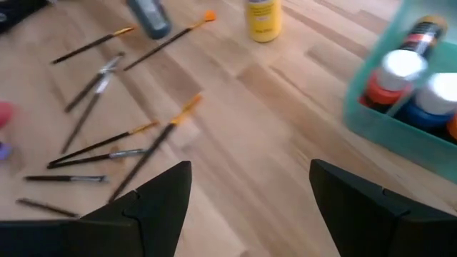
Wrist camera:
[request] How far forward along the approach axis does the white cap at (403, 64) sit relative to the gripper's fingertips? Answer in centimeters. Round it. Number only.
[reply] 9
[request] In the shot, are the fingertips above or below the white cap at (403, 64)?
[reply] Below
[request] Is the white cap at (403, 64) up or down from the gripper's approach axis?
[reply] up
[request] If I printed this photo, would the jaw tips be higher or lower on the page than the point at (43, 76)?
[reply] Lower
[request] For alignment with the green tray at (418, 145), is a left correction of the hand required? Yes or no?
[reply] No
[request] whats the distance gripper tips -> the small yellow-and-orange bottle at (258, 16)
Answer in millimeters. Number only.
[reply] 256
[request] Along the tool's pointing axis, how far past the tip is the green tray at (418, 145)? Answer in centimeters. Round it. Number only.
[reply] 10
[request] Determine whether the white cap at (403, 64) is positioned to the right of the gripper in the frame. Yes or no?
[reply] Yes
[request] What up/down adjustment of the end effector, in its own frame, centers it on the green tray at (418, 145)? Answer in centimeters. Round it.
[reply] 3 down
